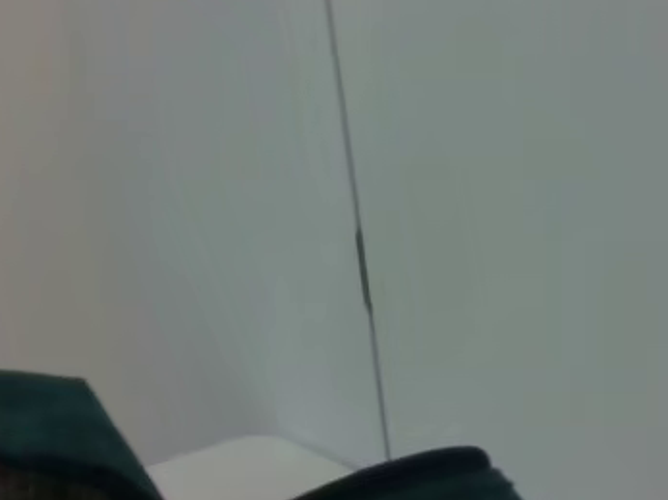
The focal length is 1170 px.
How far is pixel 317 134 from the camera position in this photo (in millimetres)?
636

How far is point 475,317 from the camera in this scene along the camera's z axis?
560 millimetres

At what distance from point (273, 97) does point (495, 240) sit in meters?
0.19

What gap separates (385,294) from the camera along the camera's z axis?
2.035 ft

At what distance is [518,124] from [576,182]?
39 mm

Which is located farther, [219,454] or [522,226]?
[219,454]

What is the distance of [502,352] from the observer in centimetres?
55.0

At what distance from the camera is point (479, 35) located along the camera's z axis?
0.51m

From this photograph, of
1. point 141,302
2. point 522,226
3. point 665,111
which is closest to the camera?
point 665,111

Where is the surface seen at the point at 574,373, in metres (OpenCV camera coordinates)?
(0.107, 0.055, 0.512)

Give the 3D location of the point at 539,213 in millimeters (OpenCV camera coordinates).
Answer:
(90, -16, 505)

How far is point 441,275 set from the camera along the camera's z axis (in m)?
0.57

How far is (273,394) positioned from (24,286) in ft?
1.48

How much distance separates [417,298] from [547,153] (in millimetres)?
131

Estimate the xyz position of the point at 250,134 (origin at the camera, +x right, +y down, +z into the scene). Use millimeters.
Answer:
(-49, -68, 696)

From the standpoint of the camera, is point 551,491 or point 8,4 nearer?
point 551,491

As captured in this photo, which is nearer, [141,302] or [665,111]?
[665,111]

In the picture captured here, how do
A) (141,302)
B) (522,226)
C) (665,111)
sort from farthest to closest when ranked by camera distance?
(141,302) > (522,226) > (665,111)

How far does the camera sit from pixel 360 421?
67.3cm

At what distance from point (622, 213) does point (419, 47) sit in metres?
0.14

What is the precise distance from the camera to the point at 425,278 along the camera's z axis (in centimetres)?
58.7

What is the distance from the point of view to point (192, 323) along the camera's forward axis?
2.714 ft

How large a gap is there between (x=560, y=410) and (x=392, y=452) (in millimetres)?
152
